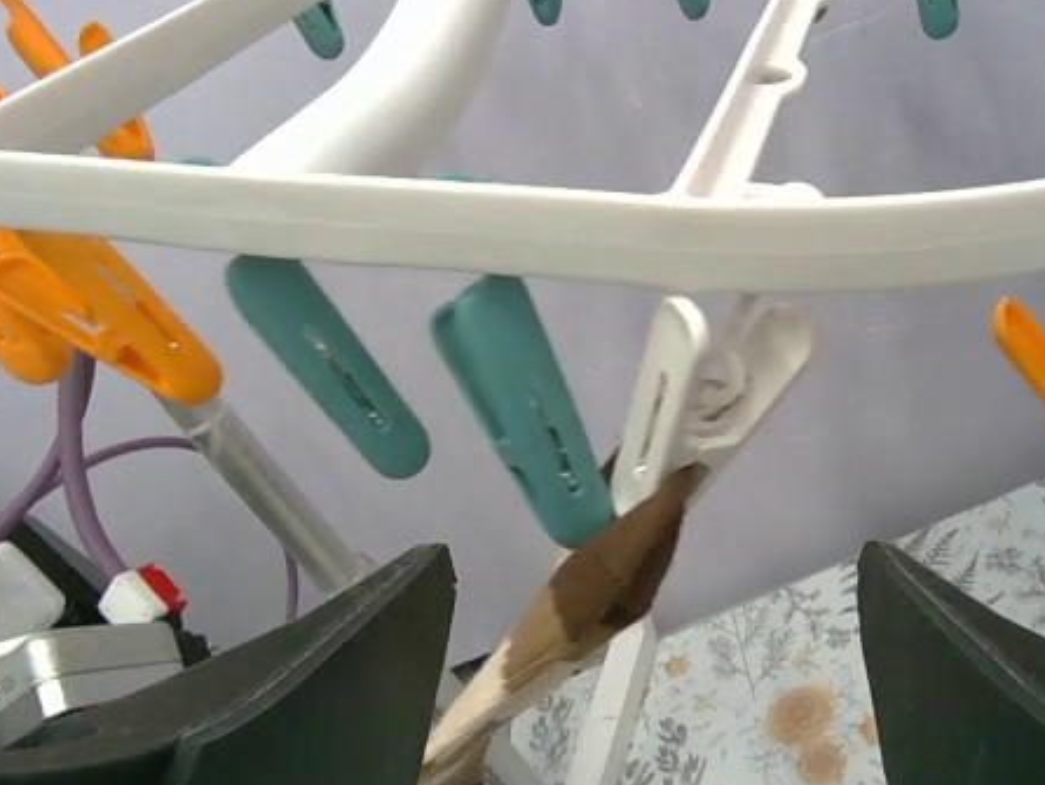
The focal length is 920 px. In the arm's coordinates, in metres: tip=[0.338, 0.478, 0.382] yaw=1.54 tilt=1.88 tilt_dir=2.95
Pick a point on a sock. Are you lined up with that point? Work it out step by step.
Sock: pixel (600, 589)
Where the gripper would land if lowered straight down: below the picture
Gap right in the picture ≈ -0.014 m
Gap up in the picture ≈ 0.009 m
Picture right, in the arm's axes = (cos(yaw), sin(yaw)) = (cos(1.54), sin(1.54)) = (0.031, 1.000)
Picture up, in the arm's axes = (-sin(yaw), cos(yaw)) = (-1.000, 0.031)
Move = gap right · picture right + gap up · picture up = -0.014 · (0.031, 1.000) + 0.009 · (-1.000, 0.031) = (-0.009, -0.014) m
Target = tip + move = (0.338, 0.478) + (-0.009, -0.014) = (0.329, 0.464) m
Length of the move = √((-0.009)² + (-0.014)²) = 0.017 m
Lined up (within 0.02 m)? 0.017 < 0.02, so yes
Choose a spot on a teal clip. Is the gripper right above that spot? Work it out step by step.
Teal clip: pixel (490, 336)
Where the gripper would land if lowered straight down: below the picture
Gap right in the picture ≈ -0.017 m
Gap up in the picture ≈ 0.038 m
Picture right, in the arm's axes = (cos(yaw), sin(yaw)) = (cos(1.54), sin(1.54)) = (0.031, 1.000)
Picture up, in the arm's axes = (-sin(yaw), cos(yaw)) = (-1.000, 0.031)
Move = gap right · picture right + gap up · picture up = -0.017 · (0.031, 1.000) + 0.038 · (-1.000, 0.031) = (-0.039, -0.016) m
Target = tip + move = (0.338, 0.478) + (-0.039, -0.016) = (0.299, 0.462) m
Length of the move = √((-0.039)² + (-0.016)²) = 0.042 m
Lined up (within 0.02 m)? 0.042 ≥ 0.02, so no
